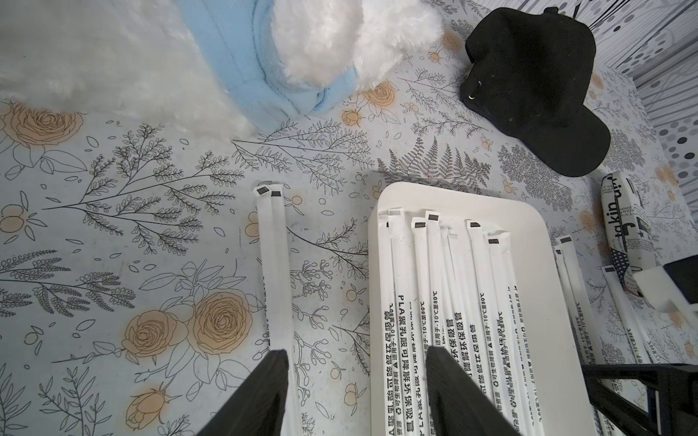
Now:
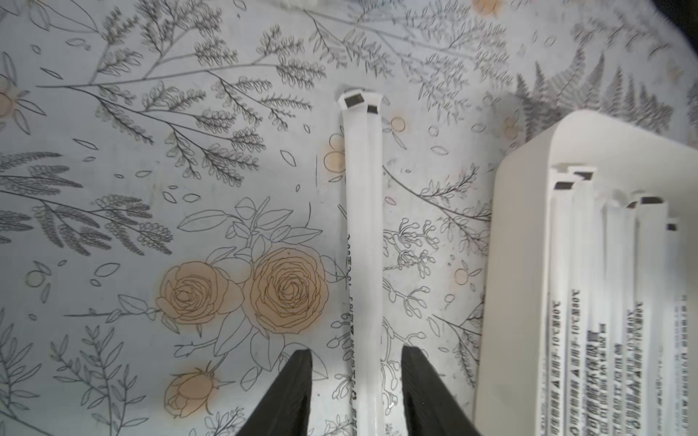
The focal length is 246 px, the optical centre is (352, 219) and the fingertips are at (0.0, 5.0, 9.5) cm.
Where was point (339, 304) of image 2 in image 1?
[261, 327]
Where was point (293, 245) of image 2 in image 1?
[225, 290]
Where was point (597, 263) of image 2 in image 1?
[442, 272]
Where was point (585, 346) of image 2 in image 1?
[445, 330]
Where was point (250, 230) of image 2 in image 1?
[192, 283]
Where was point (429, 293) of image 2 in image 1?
[328, 310]
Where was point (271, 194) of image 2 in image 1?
[207, 257]
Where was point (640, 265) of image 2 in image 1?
[477, 269]
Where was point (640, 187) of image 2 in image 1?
[469, 217]
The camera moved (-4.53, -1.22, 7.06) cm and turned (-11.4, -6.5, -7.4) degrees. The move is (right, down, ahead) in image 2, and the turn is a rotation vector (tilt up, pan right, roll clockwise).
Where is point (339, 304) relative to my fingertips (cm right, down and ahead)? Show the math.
In image 1: (261, 327)
Lens distortion: small
Without the rotation = (261, 327) rotated by (11.4, 6.5, 7.4) degrees = (287, 261)
Parallax in x = 287 − 339 = -52 px
Pixels from centre = 287 − 352 = -65 px
Depth = (focal length × move right − pixels from centre × move ahead) / parallax = (246 × (-4.53) − (-65) × 7.06) / (-52) = (-1114.38 − (-458.9)) / (-52) = -655.48 / (-52) = 12.6 cm
Right of the camera ≈ -0.7 cm
Down from the camera ≈ 4.1 cm
Offset = (right, down, depth) − fingertips = (-0.7, 4.1, 12.6) − (0.0, 5.0, 9.5) = (-0.7, -0.9, 3.1) cm
Is that point where the fingertips would close? no
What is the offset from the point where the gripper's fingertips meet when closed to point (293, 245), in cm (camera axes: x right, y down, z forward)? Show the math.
In image 1: (225, 290)
Lens distortion: small
Without the rotation = (225, 290) rotated by (11.4, 6.5, 7.4) degrees = (257, 223)
Parallax in x = 257 − 293 = -36 px
Pixels from centre = 257 − 352 = -95 px
Depth = (focal length × move right − pixels from centre × move ahead) / parallax = (246 × (-4.53) − (-95) × 7.06) / (-36) = (-1114.38 − (-670.7)) / (-36) = -443.68 / (-36) = 12.3 cm
Right of the camera = (x − centre x) × depth / focal length = (293 − 352) × 12.3 / 246 = -3.0 cm
Down from the camera = (y − centre y) × depth / focal length = (245 − 219) × 12.3 / 246 = 1.3 cm
Offset = (right, down, depth) − fingertips = (-3.0, 1.3, 12.3) − (0.0, 5.0, 9.5) = (-3.0, -3.7, 2.8) cm
Is that point where the fingertips would close? no
